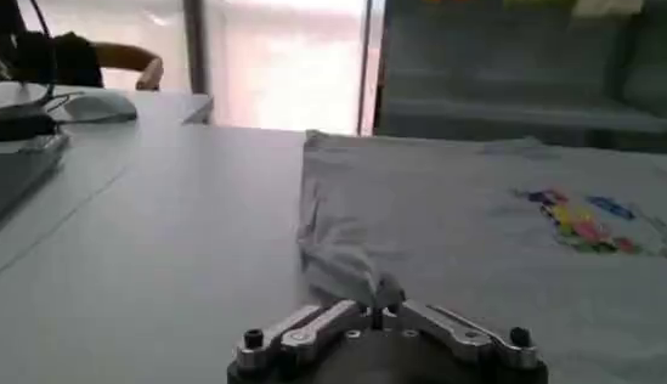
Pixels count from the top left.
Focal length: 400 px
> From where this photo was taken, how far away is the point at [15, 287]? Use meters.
0.29m.
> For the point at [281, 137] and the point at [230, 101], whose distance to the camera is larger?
The point at [230, 101].
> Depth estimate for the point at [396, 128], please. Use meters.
1.53m.
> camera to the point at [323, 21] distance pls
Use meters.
1.60m.
